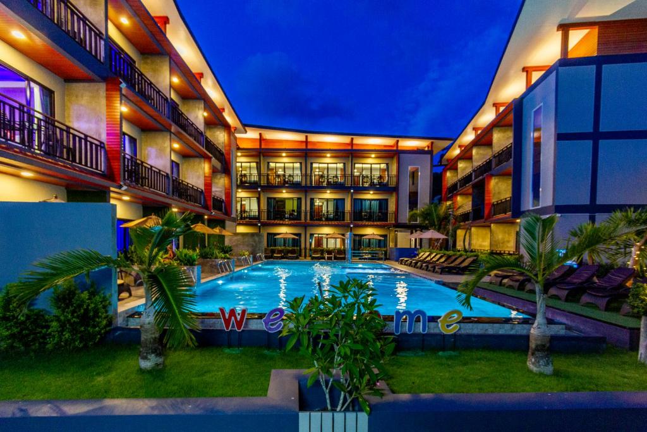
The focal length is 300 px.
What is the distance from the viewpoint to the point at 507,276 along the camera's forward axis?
10.1 meters

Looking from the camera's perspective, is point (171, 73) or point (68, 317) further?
point (171, 73)

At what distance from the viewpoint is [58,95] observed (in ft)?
27.9

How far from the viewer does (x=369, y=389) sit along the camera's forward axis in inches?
119

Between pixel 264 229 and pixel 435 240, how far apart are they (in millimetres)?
14969

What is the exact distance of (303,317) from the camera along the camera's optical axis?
3021 millimetres

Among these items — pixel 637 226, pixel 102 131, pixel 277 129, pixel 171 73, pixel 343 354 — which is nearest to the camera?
pixel 343 354

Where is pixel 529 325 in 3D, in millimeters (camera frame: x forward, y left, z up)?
(5195, -3608, -1917)

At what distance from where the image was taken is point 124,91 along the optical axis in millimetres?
9523

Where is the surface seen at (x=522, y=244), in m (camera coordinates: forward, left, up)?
(4.51, -3.03, -0.43)

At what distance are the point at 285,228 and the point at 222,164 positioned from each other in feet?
28.3

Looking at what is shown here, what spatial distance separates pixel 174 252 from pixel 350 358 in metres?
10.9

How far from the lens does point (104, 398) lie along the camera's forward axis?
10.4 ft

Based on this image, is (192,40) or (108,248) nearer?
(108,248)

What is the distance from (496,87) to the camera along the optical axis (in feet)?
60.0

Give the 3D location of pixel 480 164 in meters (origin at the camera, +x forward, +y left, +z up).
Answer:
(21.91, -11.61, 3.83)

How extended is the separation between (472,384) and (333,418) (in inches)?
81.2

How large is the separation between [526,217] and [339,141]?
24628mm

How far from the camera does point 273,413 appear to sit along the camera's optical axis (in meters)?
2.79

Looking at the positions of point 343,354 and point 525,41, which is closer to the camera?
point 343,354

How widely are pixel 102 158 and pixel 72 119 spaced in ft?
4.74

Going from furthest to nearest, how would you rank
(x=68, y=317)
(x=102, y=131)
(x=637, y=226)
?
1. (x=102, y=131)
2. (x=637, y=226)
3. (x=68, y=317)

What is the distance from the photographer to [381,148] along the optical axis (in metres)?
28.1
